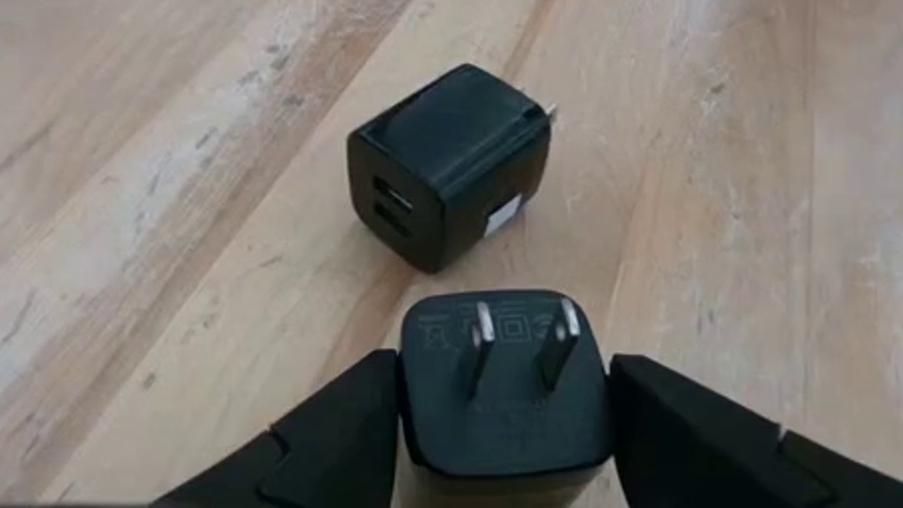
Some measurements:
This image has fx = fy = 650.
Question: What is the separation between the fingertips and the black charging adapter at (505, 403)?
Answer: 14 mm

